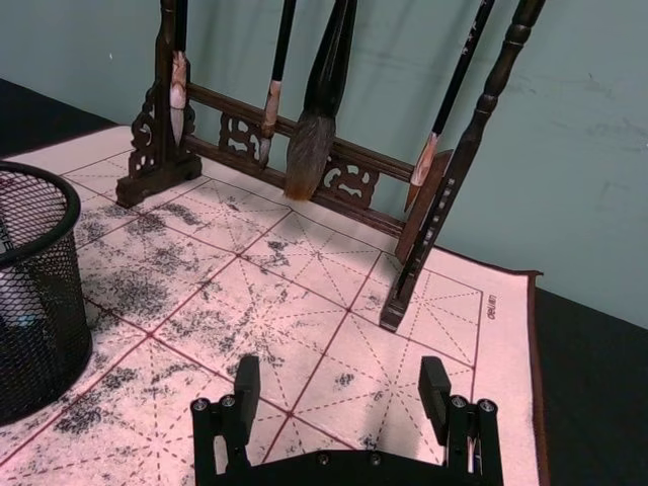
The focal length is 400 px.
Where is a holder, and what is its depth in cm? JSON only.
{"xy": [35, 304], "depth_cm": 17.2}
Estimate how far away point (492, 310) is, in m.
0.345
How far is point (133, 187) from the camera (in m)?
0.349
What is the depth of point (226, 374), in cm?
23.9
